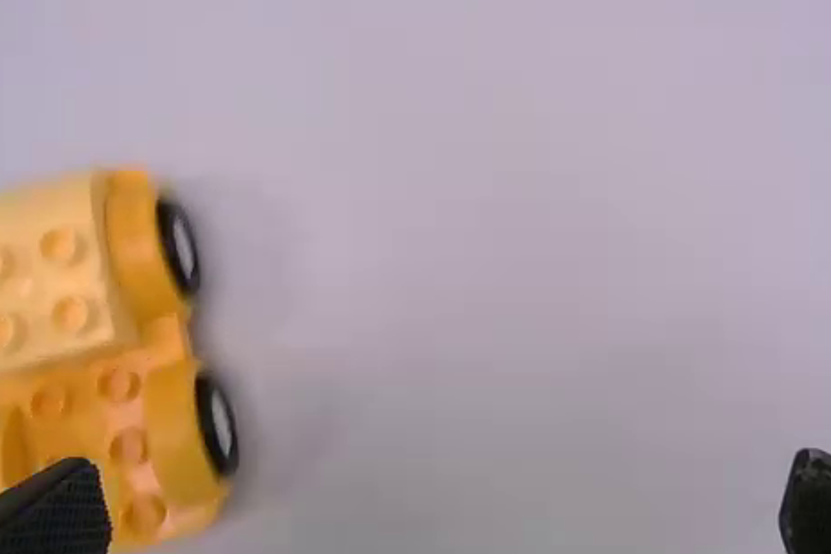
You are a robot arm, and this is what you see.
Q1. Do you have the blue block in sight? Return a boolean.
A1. False

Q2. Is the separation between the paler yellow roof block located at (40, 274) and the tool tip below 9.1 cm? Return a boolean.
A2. False

